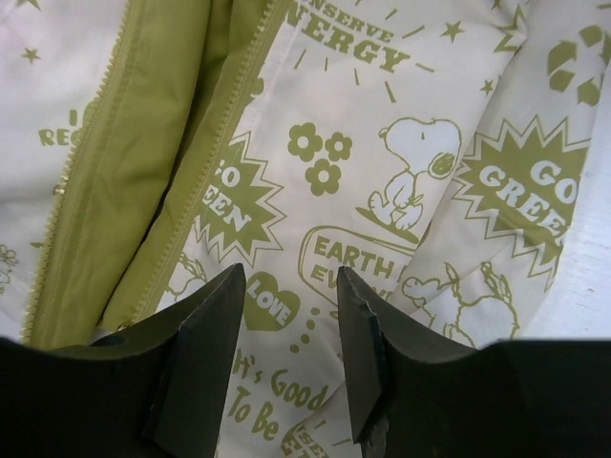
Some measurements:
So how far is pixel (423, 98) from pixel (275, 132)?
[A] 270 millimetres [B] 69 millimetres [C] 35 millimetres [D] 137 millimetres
B
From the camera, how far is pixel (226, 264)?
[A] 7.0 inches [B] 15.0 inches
A
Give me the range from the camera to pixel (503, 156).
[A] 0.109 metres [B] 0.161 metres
B
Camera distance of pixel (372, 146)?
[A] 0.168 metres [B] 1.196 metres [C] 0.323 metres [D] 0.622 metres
A
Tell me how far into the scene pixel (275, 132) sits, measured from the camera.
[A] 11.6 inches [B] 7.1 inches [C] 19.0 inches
B
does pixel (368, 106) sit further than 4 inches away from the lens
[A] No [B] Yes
B
